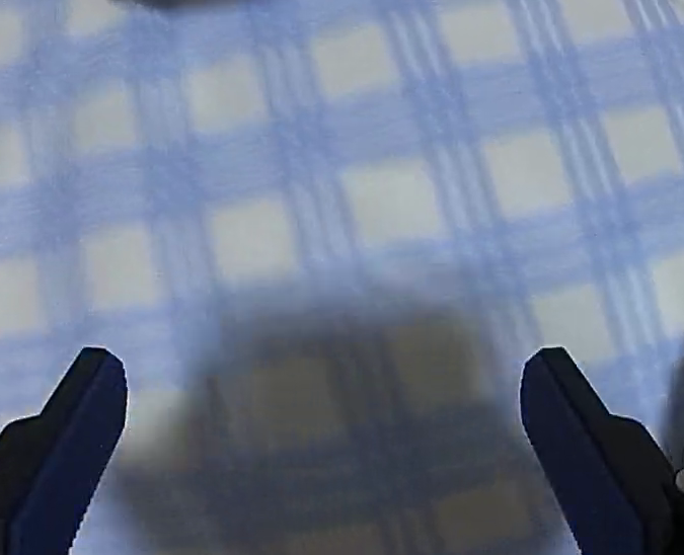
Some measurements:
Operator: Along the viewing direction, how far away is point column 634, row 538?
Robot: roughly 2.8 in
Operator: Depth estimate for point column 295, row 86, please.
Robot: roughly 8.7 in
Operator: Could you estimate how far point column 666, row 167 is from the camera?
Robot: roughly 8.4 in
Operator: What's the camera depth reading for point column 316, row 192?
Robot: roughly 8.5 in
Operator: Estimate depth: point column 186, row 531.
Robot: roughly 7.8 in
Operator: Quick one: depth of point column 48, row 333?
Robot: roughly 8.3 in
